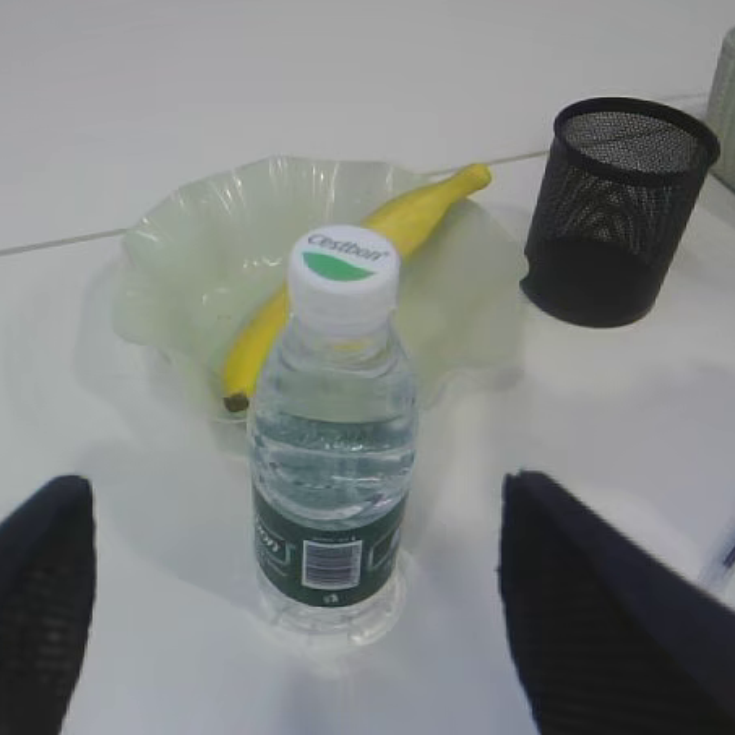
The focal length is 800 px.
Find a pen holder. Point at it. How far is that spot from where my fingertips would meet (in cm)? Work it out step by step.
Where the fingertips would meet: at (298, 528), depth ≈ 12.0 cm
Pen holder: at (617, 210), depth ≈ 41.4 cm
Forward = object depth − fingertip depth = 41.4 − 12.0 = 29.4 cm
Right of the fingertips ≈ 17.0 cm
Down from the fingertips ≈ -8.8 cm
Total distance = √(forward² + right² + down²) = √(29.4² + 17.0² + (-8.8)²) = 35.1 cm
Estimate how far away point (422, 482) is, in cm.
38.3
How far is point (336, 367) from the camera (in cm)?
24.0
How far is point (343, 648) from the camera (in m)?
0.324
